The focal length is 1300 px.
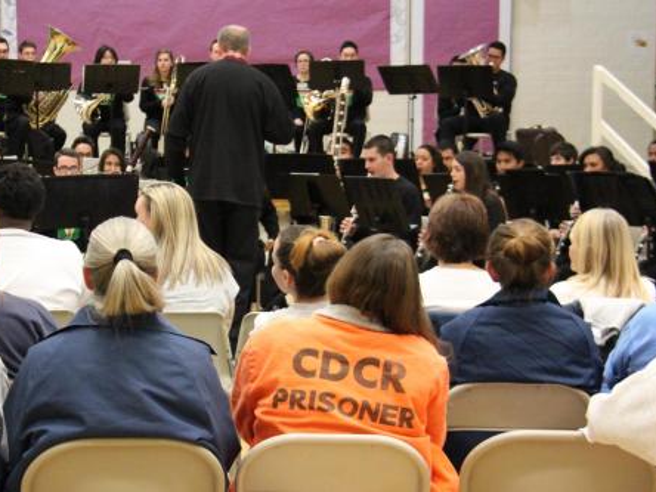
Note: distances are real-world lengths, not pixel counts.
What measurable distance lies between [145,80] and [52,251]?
7.16 m

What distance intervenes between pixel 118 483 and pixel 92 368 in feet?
0.84

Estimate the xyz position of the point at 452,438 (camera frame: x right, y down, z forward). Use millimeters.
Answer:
(324, 500, 3394)

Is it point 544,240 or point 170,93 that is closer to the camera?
point 544,240

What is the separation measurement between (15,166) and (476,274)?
1.87 metres

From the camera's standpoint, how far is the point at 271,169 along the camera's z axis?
8555 mm

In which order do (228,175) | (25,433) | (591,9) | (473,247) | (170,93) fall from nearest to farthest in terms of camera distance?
1. (25,433)
2. (473,247)
3. (228,175)
4. (170,93)
5. (591,9)

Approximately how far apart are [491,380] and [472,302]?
0.87 m

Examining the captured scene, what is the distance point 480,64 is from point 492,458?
8590 mm

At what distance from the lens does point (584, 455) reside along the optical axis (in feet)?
9.73

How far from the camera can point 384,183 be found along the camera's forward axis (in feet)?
24.3

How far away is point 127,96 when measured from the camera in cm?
1072

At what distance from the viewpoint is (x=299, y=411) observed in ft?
9.76

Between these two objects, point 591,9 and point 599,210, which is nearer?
point 599,210

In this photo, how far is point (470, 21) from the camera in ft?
44.8

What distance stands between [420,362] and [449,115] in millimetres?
9068

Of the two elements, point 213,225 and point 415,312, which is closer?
point 415,312

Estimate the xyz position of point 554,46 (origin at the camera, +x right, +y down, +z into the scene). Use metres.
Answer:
(2.34, -2.06, 13.56)

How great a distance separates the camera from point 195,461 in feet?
8.96

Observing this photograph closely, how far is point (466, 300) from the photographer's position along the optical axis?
4.37 m

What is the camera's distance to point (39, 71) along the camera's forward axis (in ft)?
31.2

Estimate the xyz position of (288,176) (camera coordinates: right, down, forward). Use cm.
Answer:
(-25, -44, 830)

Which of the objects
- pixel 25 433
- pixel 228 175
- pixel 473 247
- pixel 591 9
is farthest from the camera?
pixel 591 9
